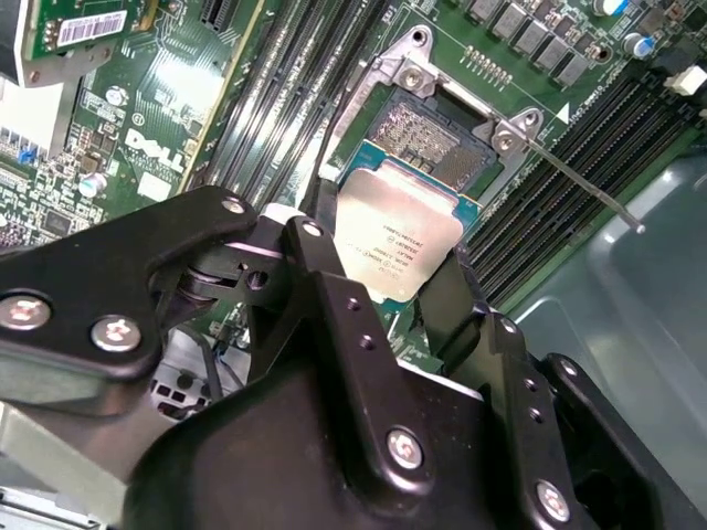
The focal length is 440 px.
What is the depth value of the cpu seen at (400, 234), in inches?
5.9
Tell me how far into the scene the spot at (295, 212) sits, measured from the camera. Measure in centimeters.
12.4
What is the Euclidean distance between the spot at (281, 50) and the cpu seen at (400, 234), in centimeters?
8.5
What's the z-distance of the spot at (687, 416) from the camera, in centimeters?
13.6
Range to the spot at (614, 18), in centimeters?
15.5
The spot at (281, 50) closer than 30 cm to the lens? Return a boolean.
True
